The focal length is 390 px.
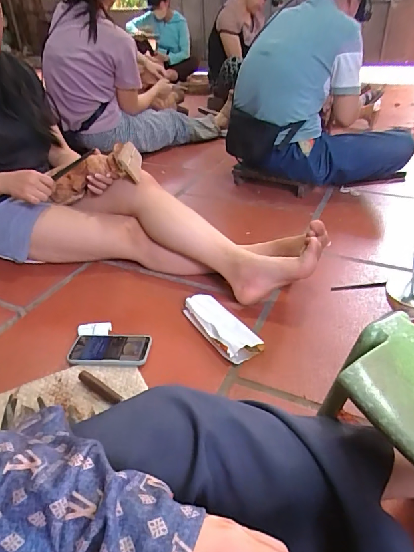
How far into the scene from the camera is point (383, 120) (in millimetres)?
2245

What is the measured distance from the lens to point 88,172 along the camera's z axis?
3.151ft

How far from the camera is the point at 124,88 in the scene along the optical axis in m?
1.518

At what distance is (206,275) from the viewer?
3.202ft

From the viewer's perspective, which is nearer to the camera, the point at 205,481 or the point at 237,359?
the point at 205,481

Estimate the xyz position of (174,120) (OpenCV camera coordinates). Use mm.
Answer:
(-149, -706, 1761)

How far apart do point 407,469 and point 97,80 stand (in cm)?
149.1

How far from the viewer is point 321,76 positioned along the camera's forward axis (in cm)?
115.5

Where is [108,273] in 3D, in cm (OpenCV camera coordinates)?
(-25.4, -0.6, 100.8)

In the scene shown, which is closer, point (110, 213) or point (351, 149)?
point (110, 213)

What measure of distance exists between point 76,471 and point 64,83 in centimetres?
145.0

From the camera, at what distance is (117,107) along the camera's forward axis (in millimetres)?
1541

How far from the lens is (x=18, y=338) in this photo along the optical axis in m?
0.840

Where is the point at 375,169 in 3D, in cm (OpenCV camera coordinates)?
(53.2, -33.7, 122.8)

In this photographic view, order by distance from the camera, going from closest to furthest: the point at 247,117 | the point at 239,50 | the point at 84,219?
the point at 84,219 < the point at 247,117 < the point at 239,50

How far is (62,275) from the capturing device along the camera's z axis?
1020mm

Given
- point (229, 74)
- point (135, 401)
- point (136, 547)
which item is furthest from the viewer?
point (229, 74)

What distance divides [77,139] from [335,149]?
1.015 m

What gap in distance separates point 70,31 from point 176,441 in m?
1.441

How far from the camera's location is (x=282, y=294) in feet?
2.988

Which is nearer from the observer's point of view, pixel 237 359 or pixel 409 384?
pixel 409 384

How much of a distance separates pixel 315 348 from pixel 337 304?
153 mm

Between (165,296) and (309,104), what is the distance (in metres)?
0.751
